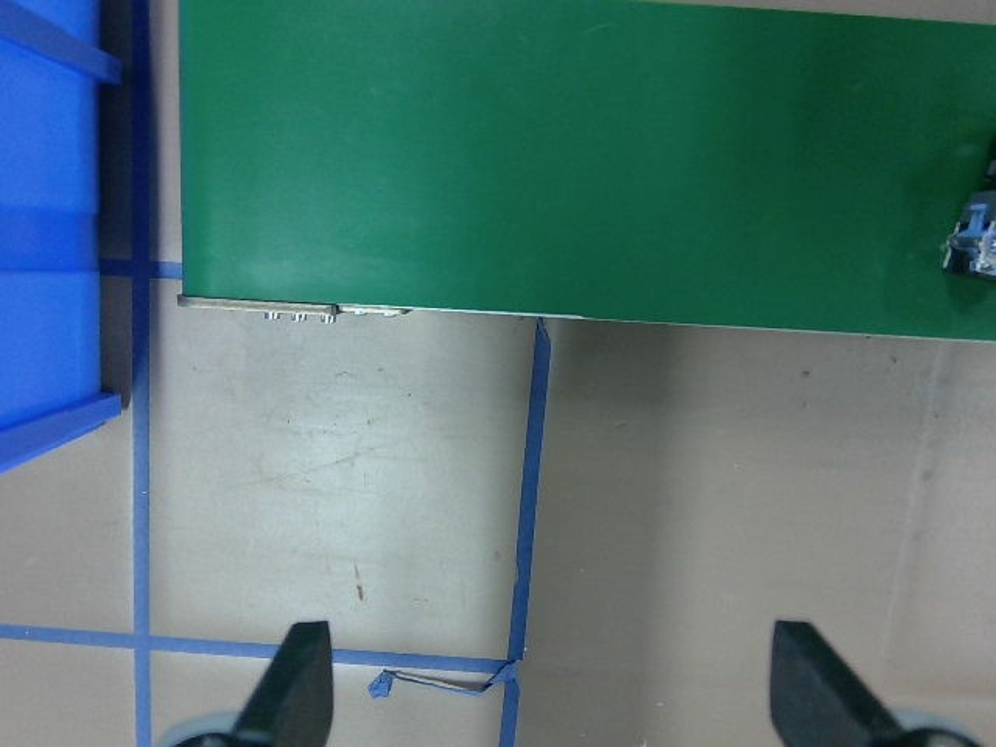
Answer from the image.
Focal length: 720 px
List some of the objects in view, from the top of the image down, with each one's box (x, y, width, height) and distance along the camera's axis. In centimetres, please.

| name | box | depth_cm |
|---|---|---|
| green board | [182, 0, 814, 339] | 35.1 |
| blue plastic bin | [0, 0, 120, 472] | 35.4 |

